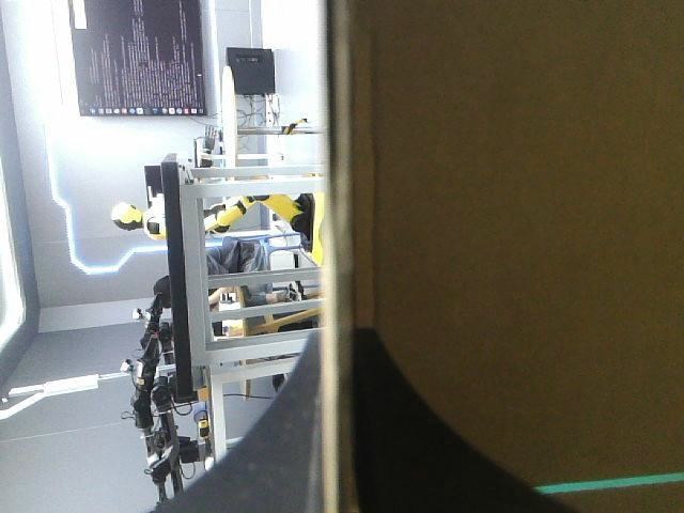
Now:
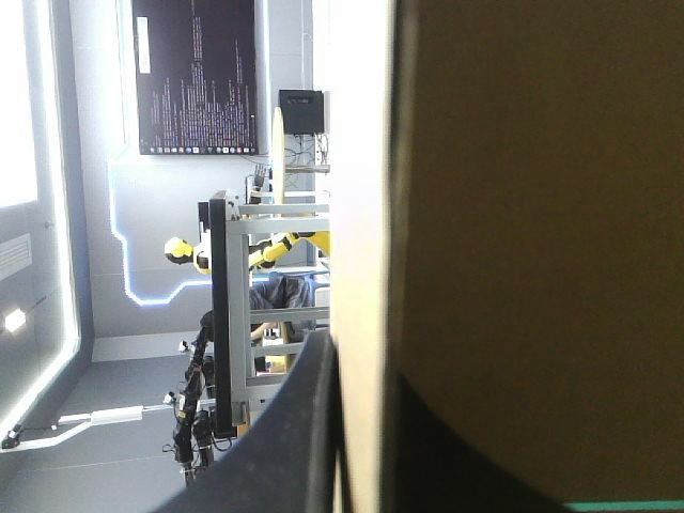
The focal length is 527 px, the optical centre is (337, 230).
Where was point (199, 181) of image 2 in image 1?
[145, 143]
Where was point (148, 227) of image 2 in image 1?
[92, 192]
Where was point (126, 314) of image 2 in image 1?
[73, 283]
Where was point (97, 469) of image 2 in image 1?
[53, 439]
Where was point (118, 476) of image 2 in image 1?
[75, 445]
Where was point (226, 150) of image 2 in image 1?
[172, 111]
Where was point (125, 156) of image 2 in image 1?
[64, 118]
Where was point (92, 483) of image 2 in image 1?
[48, 453]
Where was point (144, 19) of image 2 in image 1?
out of view
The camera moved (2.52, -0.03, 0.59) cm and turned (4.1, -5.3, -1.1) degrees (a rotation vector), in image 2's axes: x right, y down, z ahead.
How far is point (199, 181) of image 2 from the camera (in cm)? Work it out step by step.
Match in image 1: (145, 143)
Lens distortion: small
Corrected for the turn = (145, 143) rotated by (-4.1, 5.3, 1.1) degrees = (201, 180)
Disparity in x = 201 − 199 = 2 px, too small to triangulate
Depth by eye ≈ 444.6 cm
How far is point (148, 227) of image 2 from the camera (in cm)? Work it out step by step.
Match in image 1: (92, 192)
Lens distortion: small
Corrected for the turn = (92, 192) rotated by (-4.1, 5.3, 1.1) degrees = (150, 226)
Disparity in x = 150 − 148 = 2 px, too small to triangulate
Depth by eye ≈ 442.8 cm
